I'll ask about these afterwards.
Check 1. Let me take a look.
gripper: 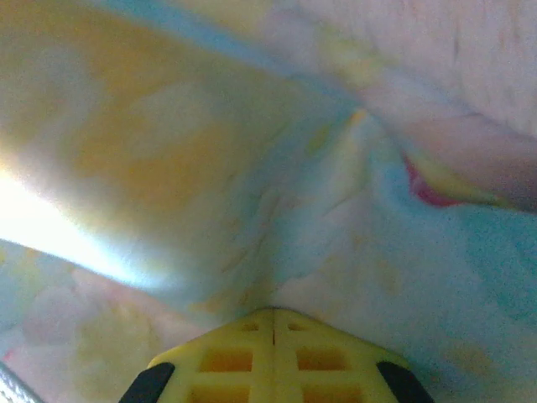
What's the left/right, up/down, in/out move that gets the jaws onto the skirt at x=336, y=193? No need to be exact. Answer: 1 centimeter to the right / 4 centimeters up / 0 centimeters forward
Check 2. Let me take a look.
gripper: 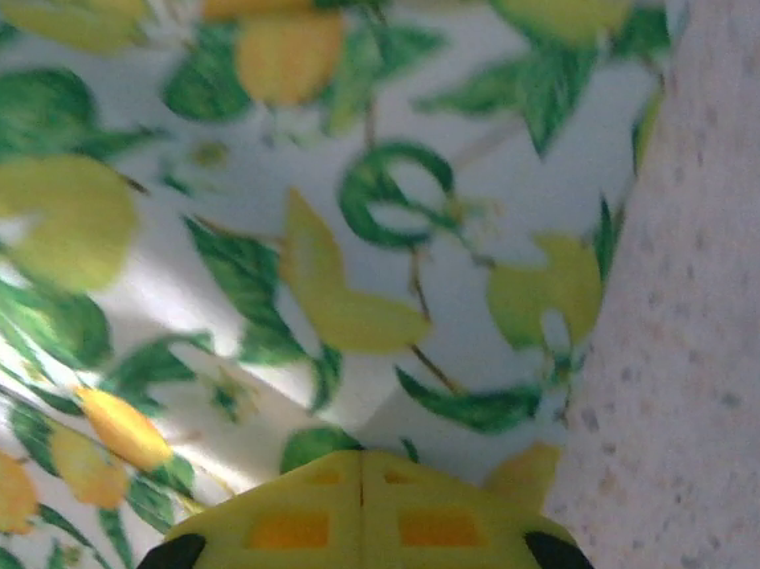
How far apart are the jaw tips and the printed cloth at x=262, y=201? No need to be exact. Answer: 5 centimeters
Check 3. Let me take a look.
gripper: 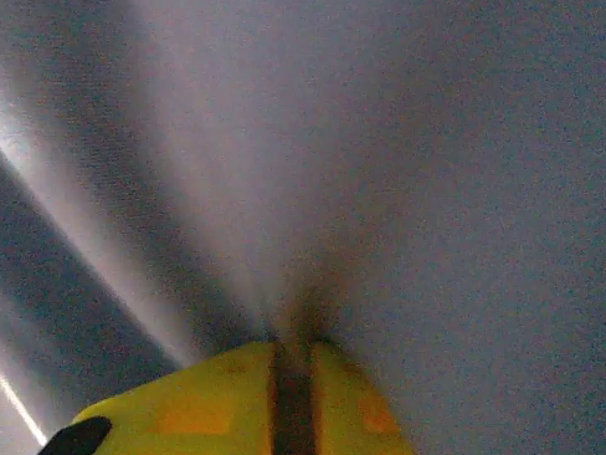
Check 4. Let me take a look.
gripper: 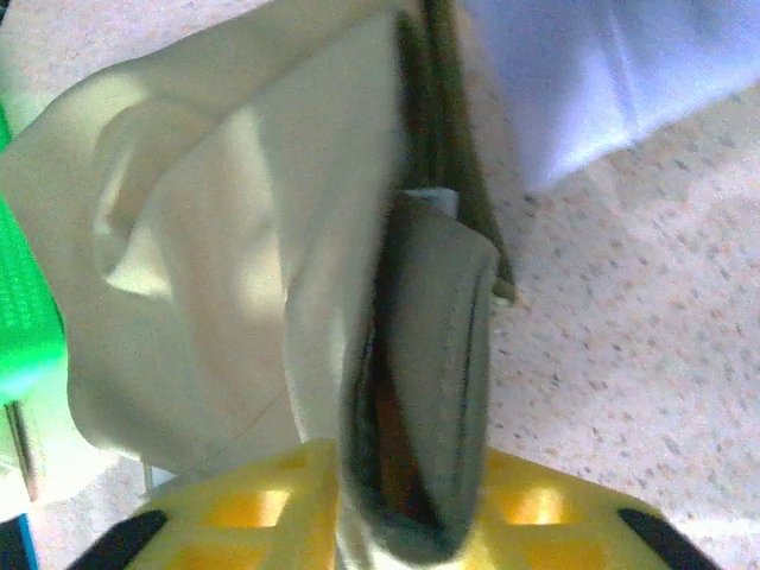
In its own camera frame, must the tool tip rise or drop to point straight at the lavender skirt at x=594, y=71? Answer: up
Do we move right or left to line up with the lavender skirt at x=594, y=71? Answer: right
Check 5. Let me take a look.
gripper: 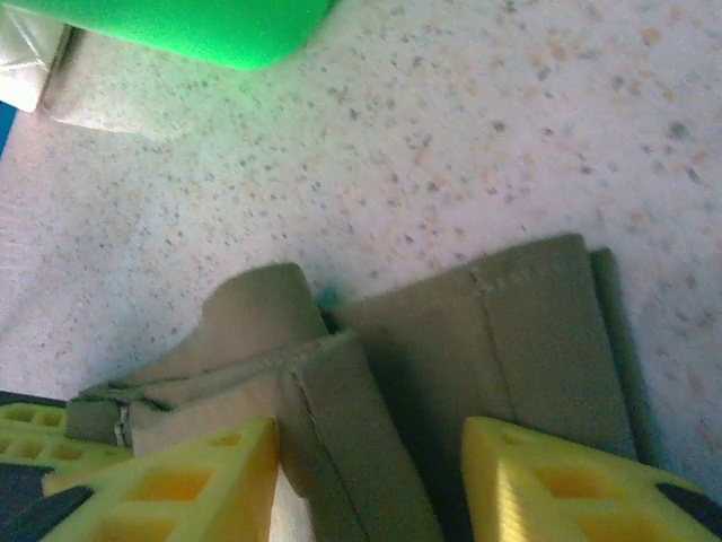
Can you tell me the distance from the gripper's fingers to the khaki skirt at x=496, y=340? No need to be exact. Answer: 3 centimeters
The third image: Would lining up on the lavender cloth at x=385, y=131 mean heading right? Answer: yes
